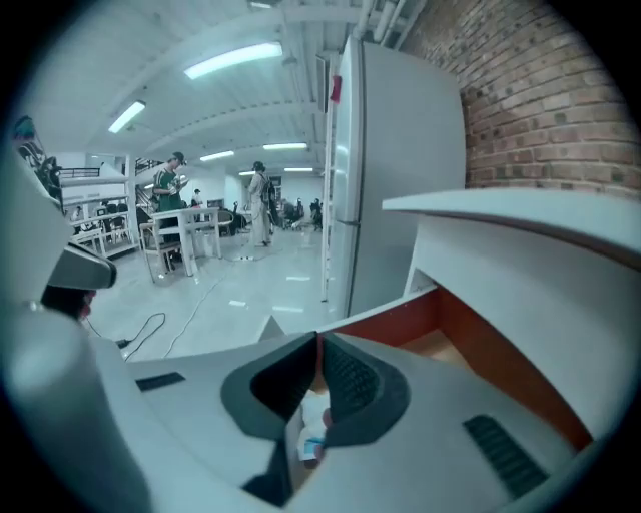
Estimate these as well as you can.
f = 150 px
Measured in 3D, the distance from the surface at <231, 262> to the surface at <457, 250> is 2.44 m.
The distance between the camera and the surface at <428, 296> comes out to 0.20 m.
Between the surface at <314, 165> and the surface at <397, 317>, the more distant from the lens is the surface at <314, 165>.
